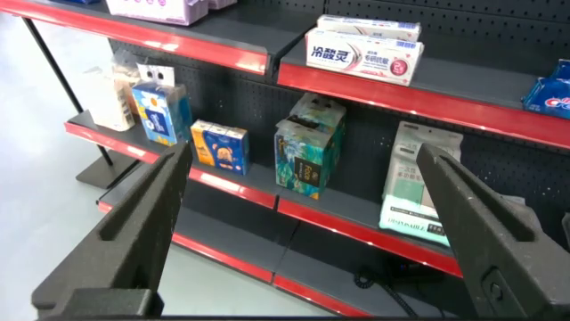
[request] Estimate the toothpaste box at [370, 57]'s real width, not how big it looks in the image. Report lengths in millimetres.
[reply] 64 millimetres
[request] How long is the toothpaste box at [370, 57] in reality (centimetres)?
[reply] 18.4 centimetres
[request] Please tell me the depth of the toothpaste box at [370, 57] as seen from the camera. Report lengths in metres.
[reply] 0.486 metres
